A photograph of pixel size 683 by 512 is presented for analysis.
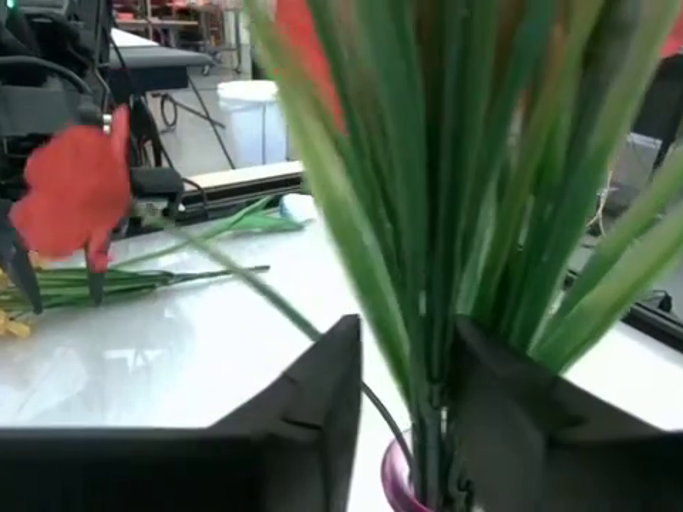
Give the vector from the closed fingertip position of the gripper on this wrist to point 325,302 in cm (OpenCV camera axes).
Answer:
(-3.1, 2.5, 33.5)

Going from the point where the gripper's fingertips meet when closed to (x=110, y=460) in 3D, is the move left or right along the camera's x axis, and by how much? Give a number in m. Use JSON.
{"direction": "left", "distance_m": 0.033}

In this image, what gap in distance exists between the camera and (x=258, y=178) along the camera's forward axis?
693mm

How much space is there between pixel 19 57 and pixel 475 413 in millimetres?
377

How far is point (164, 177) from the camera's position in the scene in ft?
1.230

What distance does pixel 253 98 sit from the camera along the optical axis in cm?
296.3

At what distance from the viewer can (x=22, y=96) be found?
0.988 feet

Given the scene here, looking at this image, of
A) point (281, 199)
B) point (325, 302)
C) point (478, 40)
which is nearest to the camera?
point (478, 40)

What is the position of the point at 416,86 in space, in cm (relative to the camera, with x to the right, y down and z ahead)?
(1.3, -3.0, 8.0)

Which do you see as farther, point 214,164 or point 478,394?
point 214,164

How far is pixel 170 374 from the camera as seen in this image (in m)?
0.353

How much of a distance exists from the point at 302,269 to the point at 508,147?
0.420m

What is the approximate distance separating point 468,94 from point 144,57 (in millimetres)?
983

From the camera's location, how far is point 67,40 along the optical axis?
36.8 centimetres

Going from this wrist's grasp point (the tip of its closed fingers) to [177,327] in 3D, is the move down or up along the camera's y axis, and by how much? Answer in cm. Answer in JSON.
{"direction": "down", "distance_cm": 4.3}

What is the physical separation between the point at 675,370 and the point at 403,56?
417 mm

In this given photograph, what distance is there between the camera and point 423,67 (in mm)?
79

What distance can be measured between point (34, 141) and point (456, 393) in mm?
318

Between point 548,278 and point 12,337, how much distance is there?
1.415 feet

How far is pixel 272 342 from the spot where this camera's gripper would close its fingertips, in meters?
0.295

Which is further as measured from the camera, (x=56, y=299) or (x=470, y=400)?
(x=56, y=299)

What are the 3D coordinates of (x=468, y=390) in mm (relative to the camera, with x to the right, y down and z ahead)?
(24, 26, 86)

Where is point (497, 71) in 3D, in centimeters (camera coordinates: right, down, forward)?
(2.7, -3.2, 7.8)

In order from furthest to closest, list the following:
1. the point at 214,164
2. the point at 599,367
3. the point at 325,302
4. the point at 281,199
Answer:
the point at 214,164 > the point at 281,199 > the point at 325,302 > the point at 599,367

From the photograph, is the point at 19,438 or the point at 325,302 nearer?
the point at 19,438

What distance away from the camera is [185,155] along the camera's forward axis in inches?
123.43

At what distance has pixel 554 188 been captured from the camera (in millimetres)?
85
